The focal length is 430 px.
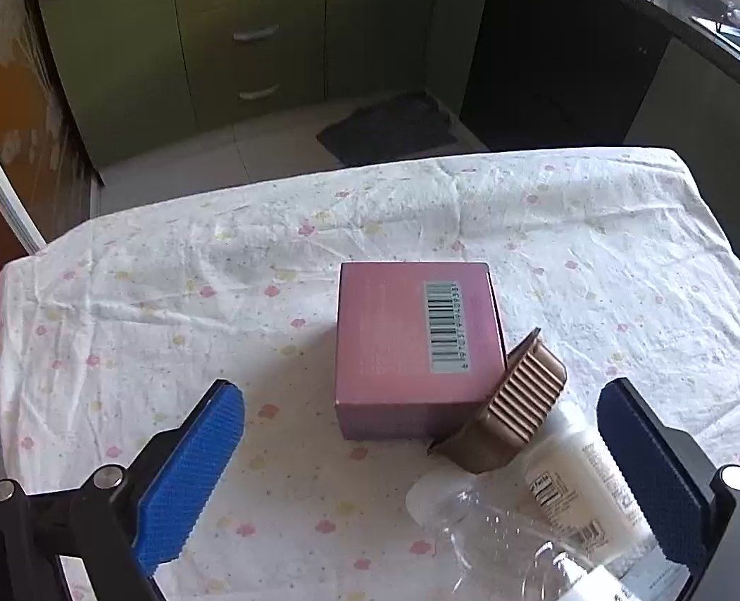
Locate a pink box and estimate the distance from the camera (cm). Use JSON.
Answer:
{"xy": [419, 345], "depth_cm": 19.2}

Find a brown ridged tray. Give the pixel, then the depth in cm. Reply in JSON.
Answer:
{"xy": [507, 412], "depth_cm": 16.9}

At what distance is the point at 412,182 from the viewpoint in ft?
0.970

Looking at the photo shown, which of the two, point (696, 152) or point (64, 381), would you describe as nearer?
point (64, 381)

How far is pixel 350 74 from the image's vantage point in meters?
1.376

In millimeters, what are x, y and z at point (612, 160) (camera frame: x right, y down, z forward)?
(214, -122, 327)

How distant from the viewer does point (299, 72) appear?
50.88 inches

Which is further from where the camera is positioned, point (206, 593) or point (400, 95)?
point (400, 95)

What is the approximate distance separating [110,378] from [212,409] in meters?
0.180

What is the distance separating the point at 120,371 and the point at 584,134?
3.592ft

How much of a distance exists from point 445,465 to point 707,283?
0.904 feet

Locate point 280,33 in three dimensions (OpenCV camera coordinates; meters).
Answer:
(-0.299, -0.816, 1.142)

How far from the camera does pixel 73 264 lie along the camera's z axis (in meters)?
0.244

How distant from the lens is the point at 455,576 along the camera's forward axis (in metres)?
0.184

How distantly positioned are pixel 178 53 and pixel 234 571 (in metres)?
1.321

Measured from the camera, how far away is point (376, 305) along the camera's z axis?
20.5cm

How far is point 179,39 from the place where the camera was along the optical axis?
3.331 feet

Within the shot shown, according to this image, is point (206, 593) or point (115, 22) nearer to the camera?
point (206, 593)

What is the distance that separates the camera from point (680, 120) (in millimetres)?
669

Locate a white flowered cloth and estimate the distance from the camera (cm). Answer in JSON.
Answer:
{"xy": [208, 296], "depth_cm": 25.7}

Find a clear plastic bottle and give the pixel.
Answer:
(510, 549)

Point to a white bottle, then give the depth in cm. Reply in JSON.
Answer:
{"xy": [581, 490], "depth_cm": 16.8}
